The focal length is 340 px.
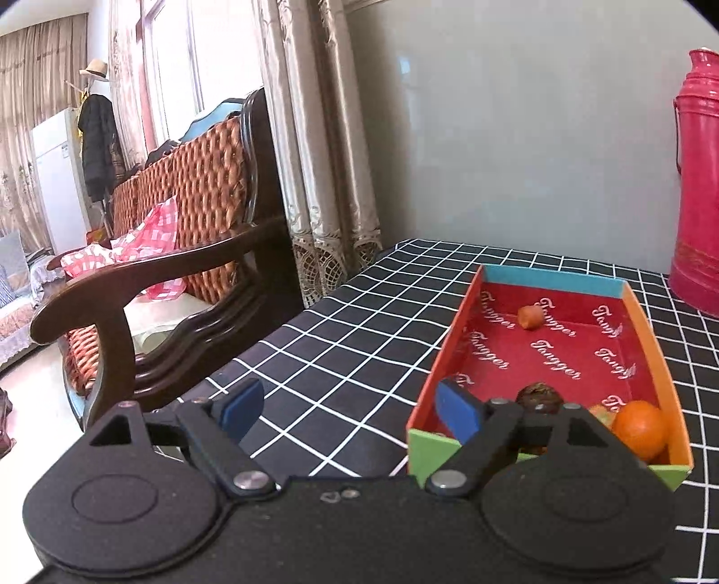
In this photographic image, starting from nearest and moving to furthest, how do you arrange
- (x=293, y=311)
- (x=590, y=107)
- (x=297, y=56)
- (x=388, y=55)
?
(x=590, y=107) < (x=297, y=56) < (x=388, y=55) < (x=293, y=311)

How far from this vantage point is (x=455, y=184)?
1.874 ft

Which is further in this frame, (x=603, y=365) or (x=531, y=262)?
(x=531, y=262)

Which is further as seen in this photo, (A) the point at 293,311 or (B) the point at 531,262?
(A) the point at 293,311

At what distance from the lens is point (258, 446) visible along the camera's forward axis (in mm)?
232

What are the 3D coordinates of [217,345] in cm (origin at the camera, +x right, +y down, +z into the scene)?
(-27.9, 8.4, 64.9)

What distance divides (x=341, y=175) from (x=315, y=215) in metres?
0.09

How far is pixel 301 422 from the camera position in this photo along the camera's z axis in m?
0.25

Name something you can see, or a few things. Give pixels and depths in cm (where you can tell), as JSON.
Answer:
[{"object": "dark walnut-like fruit", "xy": [537, 398], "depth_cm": 20.1}, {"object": "orange", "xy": [638, 429]}, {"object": "tablecloth", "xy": [342, 324], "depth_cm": 38.4}, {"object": "cardboard tray", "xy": [454, 333], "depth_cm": 24.1}]

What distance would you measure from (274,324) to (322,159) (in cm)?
38.5

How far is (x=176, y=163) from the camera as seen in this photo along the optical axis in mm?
919

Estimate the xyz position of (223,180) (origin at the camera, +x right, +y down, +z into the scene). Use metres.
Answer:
(-0.314, -0.302, 0.733)

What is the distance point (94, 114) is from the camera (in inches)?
51.23

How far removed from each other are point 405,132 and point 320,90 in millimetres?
183

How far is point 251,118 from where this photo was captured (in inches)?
25.02

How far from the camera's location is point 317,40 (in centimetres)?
48.2

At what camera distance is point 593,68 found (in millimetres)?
318

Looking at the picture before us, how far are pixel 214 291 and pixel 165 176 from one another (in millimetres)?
552
